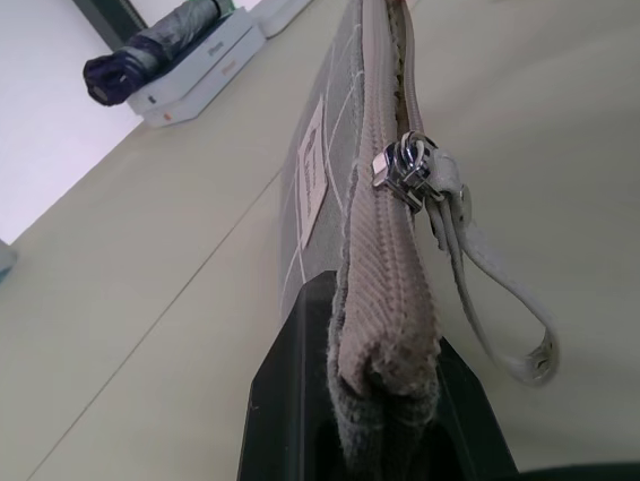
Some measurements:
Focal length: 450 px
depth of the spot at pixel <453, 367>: 6.9 cm
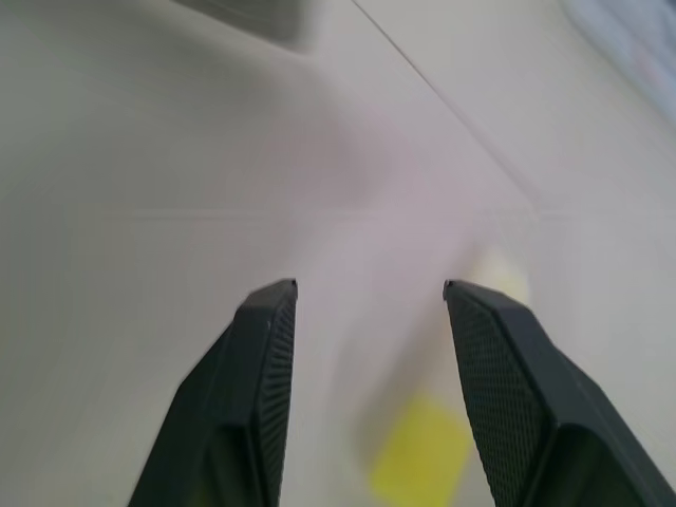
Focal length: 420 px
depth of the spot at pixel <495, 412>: 7.1 cm
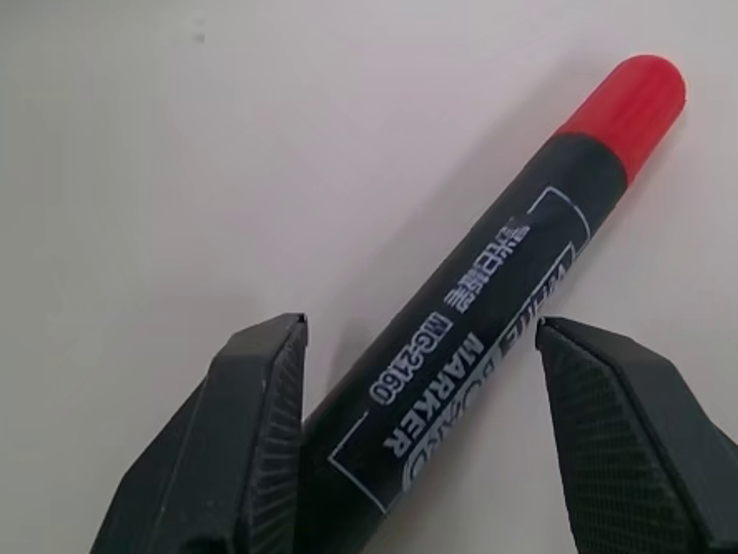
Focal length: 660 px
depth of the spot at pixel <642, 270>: 12.4 cm
